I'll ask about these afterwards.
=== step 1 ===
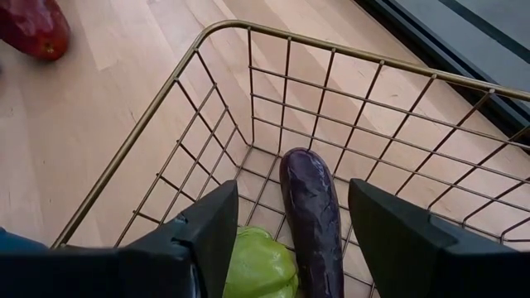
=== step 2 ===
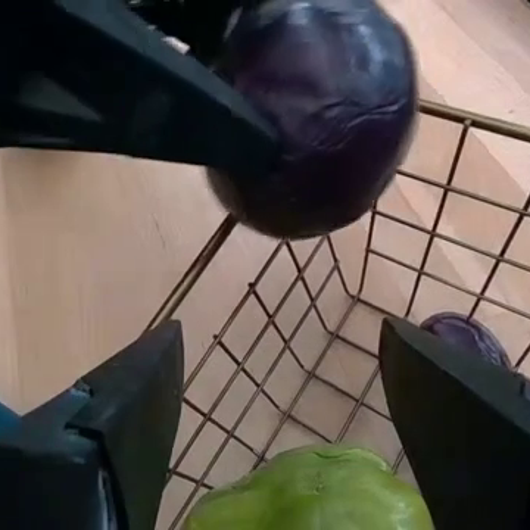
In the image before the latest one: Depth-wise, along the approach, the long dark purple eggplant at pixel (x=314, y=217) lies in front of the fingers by 6.3 cm.
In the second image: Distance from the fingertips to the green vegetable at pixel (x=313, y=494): 9.9 cm.
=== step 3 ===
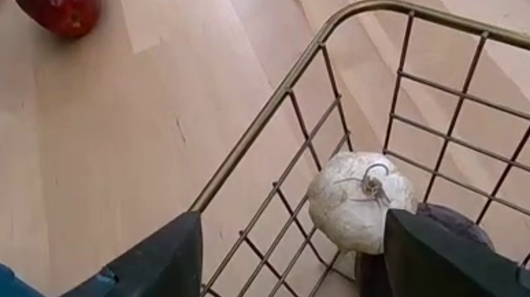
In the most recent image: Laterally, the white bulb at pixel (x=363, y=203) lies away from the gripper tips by 3.1 cm to the right.
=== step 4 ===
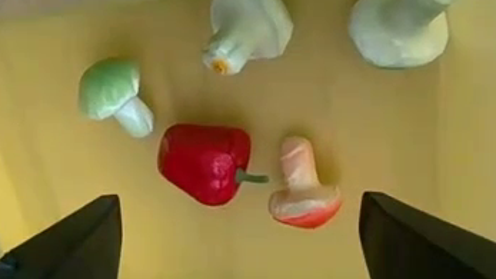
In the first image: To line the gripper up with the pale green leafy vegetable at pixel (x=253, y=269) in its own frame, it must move 7.8 cm down.
